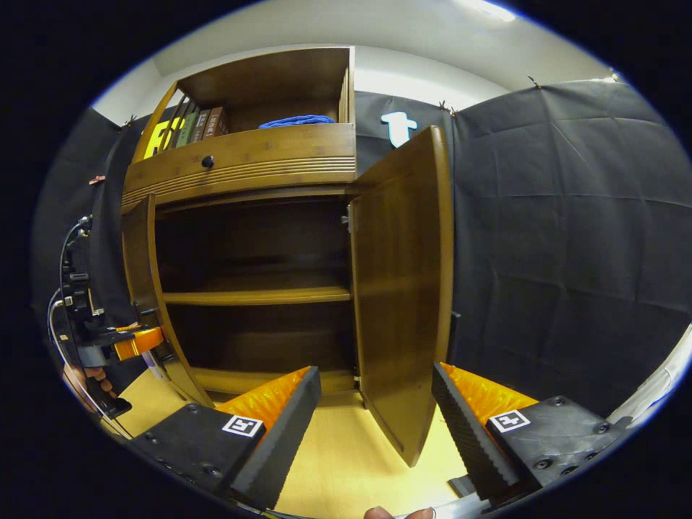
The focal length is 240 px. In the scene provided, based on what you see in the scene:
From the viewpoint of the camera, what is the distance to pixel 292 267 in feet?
2.53

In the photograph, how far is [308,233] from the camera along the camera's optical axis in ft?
2.54

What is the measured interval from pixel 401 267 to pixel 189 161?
18.33 inches

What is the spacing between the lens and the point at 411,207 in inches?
6.91

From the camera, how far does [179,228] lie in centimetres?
60.6

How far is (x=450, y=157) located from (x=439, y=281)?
124.2 centimetres

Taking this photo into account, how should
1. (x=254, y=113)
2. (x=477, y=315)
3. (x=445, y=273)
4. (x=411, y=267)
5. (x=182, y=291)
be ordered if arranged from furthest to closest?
(x=477, y=315), (x=254, y=113), (x=182, y=291), (x=411, y=267), (x=445, y=273)

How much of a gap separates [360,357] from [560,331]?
772mm

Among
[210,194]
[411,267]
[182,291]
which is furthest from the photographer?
[182,291]

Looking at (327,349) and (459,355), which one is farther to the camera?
(459,355)

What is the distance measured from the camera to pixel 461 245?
3.539 feet

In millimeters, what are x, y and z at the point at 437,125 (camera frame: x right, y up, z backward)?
(493, 884, -1036)

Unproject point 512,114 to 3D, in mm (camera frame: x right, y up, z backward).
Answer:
(720, 767, -630)

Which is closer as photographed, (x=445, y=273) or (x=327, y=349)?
(x=445, y=273)

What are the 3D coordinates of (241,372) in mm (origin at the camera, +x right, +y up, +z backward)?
(-322, -374, -563)

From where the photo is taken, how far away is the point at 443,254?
0.469 ft

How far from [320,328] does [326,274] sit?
318 mm

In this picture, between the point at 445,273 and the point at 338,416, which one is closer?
the point at 445,273

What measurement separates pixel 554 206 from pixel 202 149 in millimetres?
1072

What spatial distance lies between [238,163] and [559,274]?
102.4cm

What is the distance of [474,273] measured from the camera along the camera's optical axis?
1.00 metres

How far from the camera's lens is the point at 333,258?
0.80m

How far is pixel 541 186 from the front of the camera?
0.60 m
